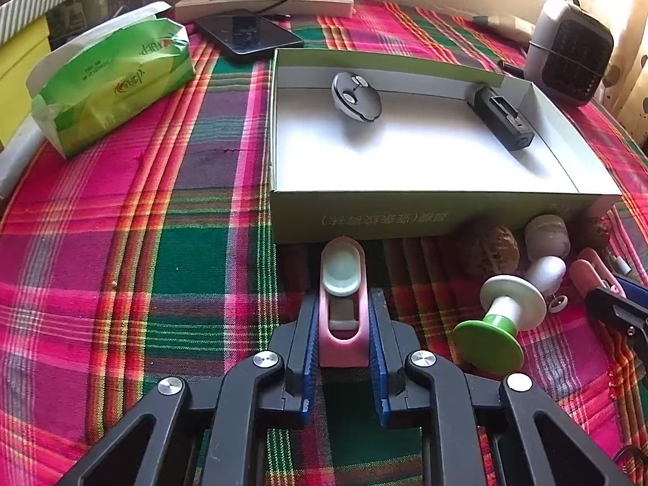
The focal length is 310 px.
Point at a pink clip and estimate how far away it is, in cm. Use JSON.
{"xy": [343, 285], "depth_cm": 11.2}
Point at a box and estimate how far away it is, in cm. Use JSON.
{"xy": [428, 167], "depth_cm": 19.3}
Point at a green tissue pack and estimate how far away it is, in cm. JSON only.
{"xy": [114, 77], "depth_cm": 16.9}
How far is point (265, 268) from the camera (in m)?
0.140
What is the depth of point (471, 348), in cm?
11.5
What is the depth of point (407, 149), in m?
0.200
